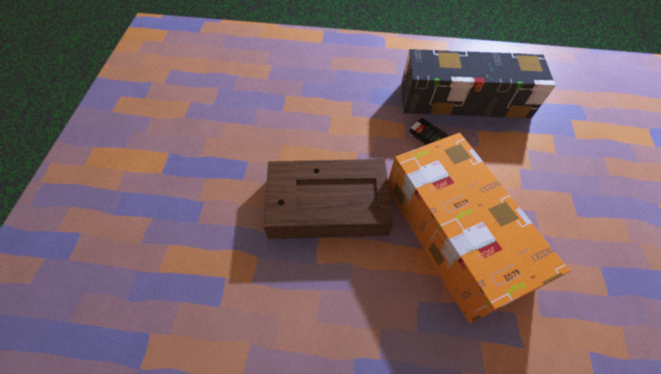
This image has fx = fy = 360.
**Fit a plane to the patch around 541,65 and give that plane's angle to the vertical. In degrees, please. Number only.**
90

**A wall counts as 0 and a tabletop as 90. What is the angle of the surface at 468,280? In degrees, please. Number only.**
0

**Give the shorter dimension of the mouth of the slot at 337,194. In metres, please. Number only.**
0.05

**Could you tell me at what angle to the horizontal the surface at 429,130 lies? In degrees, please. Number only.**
0

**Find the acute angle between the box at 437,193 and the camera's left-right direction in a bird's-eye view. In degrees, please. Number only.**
66

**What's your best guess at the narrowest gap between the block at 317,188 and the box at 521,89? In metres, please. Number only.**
0.12

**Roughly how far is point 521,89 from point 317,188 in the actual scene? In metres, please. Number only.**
0.33

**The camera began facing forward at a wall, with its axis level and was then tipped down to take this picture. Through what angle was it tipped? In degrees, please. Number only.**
59

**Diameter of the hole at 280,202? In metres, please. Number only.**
0.01

